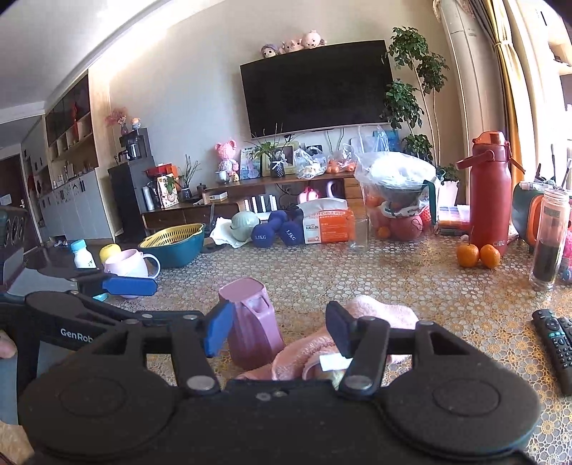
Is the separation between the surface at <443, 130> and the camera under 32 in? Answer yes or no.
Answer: No
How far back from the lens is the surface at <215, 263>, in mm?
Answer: 663
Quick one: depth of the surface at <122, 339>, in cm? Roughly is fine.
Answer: 7
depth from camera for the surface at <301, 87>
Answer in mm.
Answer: 1805
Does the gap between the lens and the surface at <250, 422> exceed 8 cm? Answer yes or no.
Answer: No
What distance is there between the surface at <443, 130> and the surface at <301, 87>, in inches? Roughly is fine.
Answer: 44
